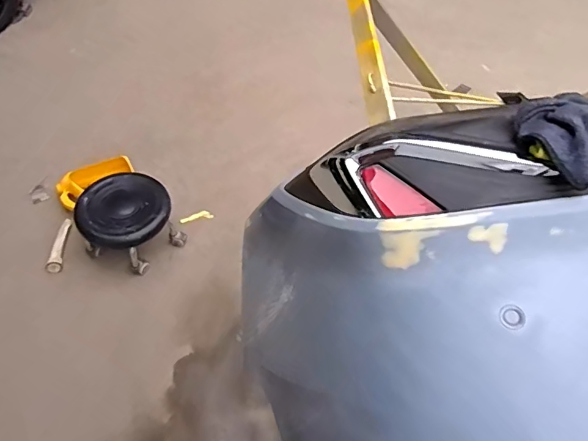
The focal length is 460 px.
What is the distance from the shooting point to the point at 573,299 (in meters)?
0.493

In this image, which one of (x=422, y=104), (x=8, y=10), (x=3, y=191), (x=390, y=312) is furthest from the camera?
(x=8, y=10)

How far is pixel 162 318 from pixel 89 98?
3.470 ft

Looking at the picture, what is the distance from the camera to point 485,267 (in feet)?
1.706

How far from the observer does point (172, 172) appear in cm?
183.3

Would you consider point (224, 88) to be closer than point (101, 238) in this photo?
No

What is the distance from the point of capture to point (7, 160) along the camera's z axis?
1.661 meters

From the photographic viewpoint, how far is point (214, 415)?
1353mm

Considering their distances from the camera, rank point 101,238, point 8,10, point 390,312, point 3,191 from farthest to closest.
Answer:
1. point 8,10
2. point 3,191
3. point 101,238
4. point 390,312

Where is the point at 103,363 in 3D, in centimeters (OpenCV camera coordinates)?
(-57.7, 43.2, 138.0)

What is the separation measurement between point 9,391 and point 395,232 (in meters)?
1.282

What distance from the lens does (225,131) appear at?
6.629 ft

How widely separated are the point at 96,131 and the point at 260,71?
2.857 ft

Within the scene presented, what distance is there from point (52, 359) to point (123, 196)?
0.545 metres

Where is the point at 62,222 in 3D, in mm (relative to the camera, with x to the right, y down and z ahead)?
(-826, 8, 1604)

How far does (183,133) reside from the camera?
1.977 m

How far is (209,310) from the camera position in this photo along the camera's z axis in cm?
156.1

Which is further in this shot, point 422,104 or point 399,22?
point 399,22

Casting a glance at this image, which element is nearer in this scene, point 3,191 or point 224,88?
point 3,191

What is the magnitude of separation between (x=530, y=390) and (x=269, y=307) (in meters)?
0.464

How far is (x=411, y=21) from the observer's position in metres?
2.343

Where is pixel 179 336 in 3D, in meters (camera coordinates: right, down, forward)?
(-0.371, 0.372, 1.476)

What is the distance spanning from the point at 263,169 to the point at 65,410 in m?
1.097
